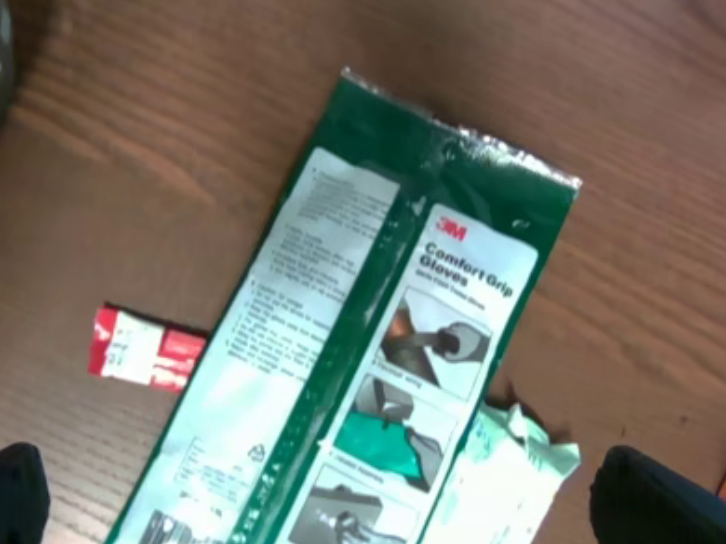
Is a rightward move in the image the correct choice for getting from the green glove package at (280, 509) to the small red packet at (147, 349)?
no
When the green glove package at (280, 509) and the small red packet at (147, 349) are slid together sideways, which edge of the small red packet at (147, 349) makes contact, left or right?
right
